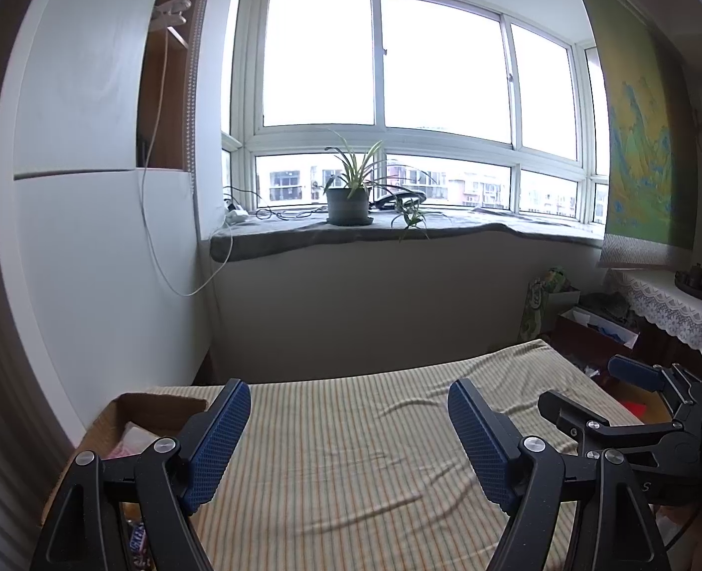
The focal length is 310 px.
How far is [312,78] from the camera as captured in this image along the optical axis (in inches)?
52.72

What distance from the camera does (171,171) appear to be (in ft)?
1.953

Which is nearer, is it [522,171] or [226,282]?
[226,282]

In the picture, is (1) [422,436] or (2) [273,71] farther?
(2) [273,71]

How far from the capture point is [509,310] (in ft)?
3.311

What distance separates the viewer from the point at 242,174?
1396 millimetres

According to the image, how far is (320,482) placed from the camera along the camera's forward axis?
30.0 cm

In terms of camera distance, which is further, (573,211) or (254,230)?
(573,211)

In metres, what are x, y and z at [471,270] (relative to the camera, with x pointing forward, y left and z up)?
(0.926, -0.382, 0.050)

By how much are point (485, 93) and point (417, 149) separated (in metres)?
0.635

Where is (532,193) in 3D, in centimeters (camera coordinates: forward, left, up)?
(169.4, -118.7, 61.4)

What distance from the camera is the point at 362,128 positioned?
1.453 m

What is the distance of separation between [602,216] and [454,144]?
1.321 m

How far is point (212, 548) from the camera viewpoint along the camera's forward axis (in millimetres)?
198

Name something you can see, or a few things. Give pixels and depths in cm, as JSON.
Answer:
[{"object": "box", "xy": [105, 417], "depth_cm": 29.0}]

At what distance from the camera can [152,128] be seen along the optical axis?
0.628 meters

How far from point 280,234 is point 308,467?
0.625 metres

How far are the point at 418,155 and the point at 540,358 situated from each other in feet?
4.359
